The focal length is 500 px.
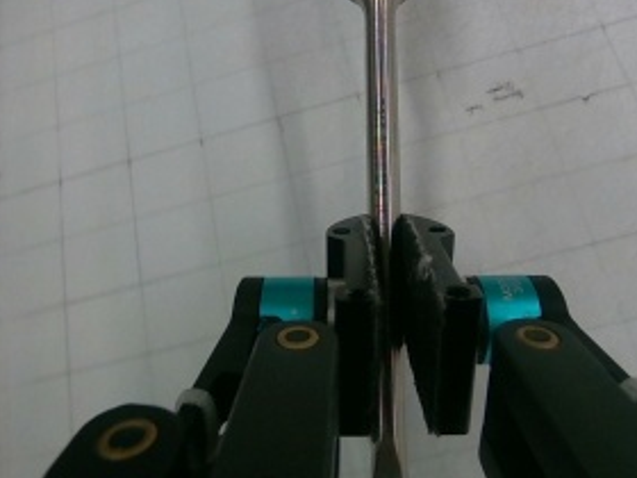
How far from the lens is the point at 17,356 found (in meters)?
0.14

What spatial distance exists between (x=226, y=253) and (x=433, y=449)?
7.3cm

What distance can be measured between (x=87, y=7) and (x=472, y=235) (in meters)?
0.15

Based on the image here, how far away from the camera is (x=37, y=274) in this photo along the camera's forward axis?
0.488 ft

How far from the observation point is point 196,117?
0.500 ft

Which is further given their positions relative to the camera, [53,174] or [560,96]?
[53,174]

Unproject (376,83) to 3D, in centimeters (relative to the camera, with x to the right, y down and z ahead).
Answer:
(1.2, -3.1, 9.8)

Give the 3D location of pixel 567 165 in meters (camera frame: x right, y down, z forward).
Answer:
(0.065, -0.019, 0.126)

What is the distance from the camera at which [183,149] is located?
15.0 cm

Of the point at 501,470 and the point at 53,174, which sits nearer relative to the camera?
the point at 501,470

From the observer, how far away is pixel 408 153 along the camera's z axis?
0.445ft

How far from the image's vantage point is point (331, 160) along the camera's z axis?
0.14 metres

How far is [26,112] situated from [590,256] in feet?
0.58

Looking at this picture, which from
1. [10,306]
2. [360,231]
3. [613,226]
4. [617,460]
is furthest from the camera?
[10,306]

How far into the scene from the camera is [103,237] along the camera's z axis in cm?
14.8

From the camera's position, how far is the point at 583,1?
0.14m

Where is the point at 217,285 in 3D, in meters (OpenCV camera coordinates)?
(-0.028, 0.013, 0.136)

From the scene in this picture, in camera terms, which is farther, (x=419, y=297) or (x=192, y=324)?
(x=192, y=324)

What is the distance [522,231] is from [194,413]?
9.4cm

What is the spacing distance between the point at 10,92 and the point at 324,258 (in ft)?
0.41

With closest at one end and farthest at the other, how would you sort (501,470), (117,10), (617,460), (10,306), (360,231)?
1. (617,460)
2. (501,470)
3. (360,231)
4. (10,306)
5. (117,10)

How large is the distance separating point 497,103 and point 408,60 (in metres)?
0.03

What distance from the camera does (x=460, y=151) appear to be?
133 mm
